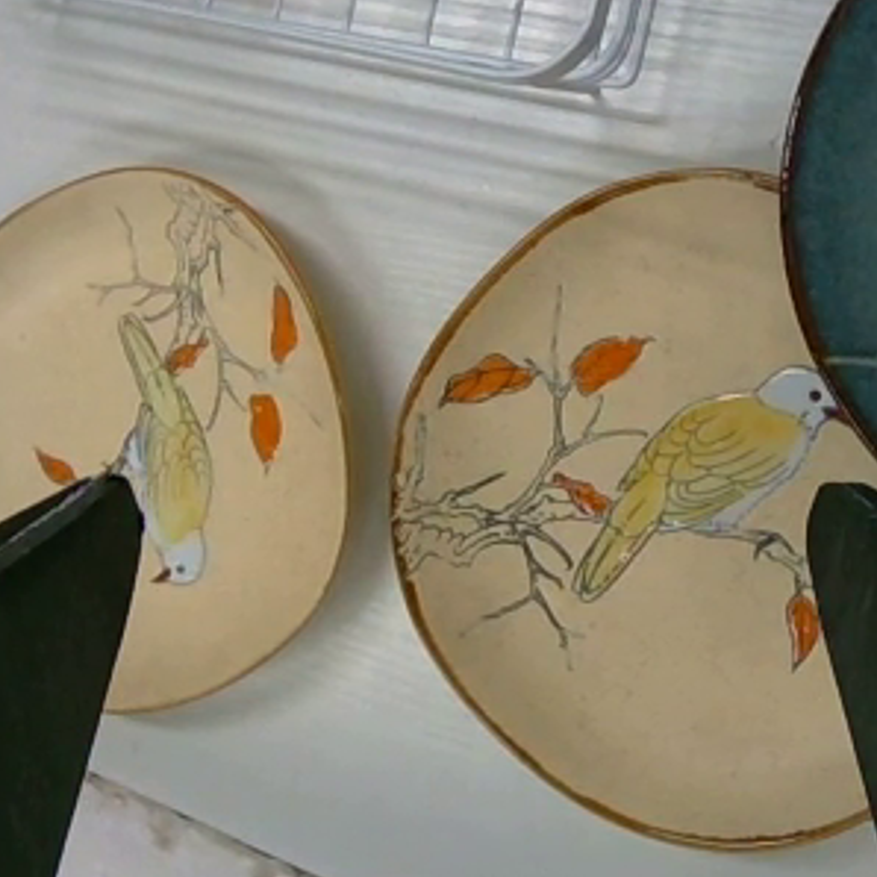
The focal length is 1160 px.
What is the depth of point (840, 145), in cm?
30.8
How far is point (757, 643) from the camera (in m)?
0.354
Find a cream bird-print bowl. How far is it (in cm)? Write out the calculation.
Position in the image: (625, 434)
Edge pixels: (613, 819), (671, 175)
Size in the image = sqrt((671 - 613)^2 + (819 - 175)^2) = 647 px
Actual size: about 19.8 cm
Distance from the camera = focal length * actual size / size in the image = 1160 * 19.8 / 647 = 35.5 cm
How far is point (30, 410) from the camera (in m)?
0.463
